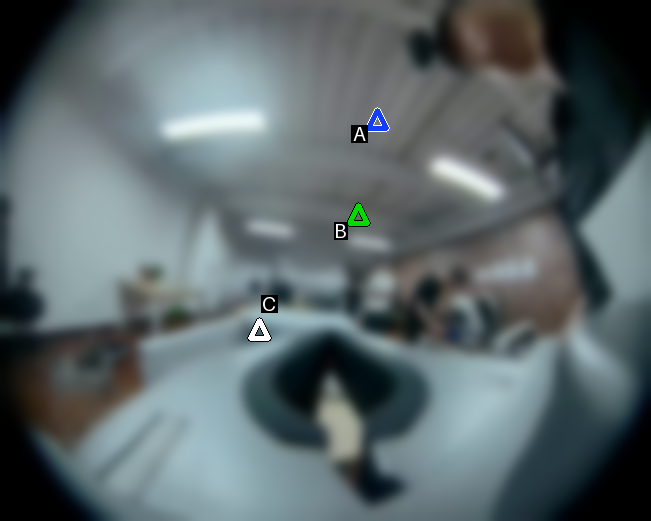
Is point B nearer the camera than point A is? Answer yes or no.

No.

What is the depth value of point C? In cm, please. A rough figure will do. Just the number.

49

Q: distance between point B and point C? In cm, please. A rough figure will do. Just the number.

310

